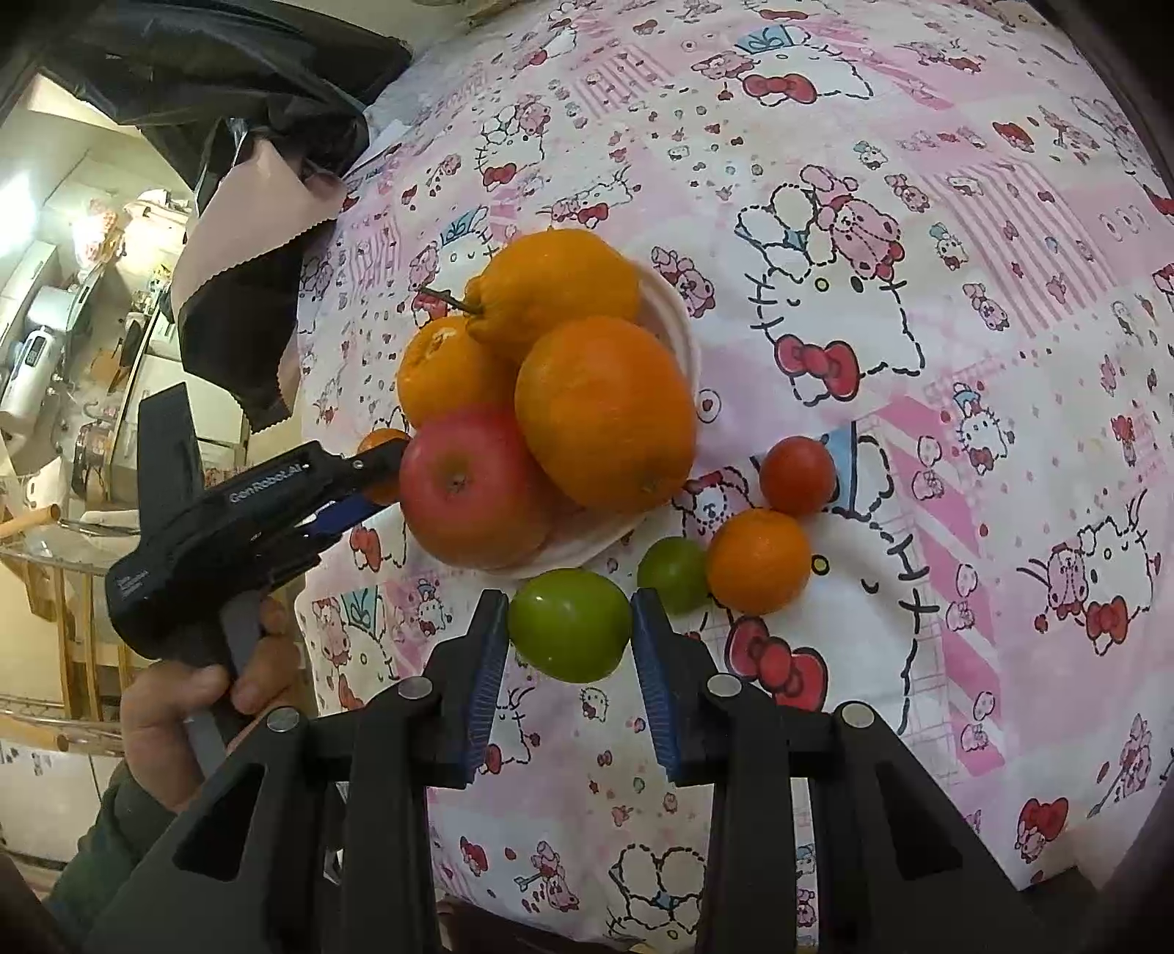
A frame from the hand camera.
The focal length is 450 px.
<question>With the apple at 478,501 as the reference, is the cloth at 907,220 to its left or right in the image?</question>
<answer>right</answer>
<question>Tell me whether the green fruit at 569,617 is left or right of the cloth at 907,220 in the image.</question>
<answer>left</answer>
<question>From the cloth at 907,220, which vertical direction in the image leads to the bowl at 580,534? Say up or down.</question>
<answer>down</answer>
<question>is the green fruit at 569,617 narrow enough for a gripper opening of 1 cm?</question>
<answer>no</answer>
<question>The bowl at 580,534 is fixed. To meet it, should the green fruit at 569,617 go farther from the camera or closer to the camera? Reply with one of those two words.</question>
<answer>farther</answer>
